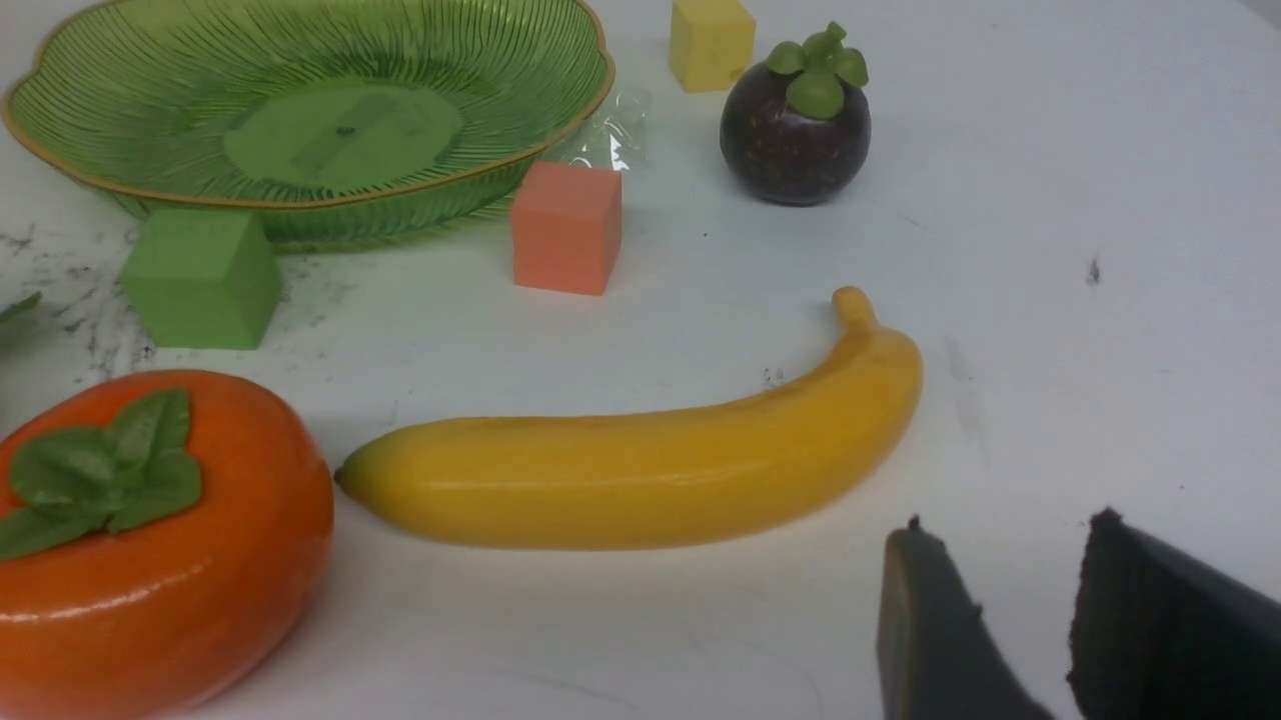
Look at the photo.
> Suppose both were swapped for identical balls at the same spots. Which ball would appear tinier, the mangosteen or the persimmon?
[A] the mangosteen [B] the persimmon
[A]
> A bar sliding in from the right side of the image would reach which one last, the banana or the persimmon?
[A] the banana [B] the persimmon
[B]
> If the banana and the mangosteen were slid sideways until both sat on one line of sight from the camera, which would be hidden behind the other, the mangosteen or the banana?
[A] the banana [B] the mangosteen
[B]
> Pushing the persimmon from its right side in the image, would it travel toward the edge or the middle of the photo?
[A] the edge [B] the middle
[A]
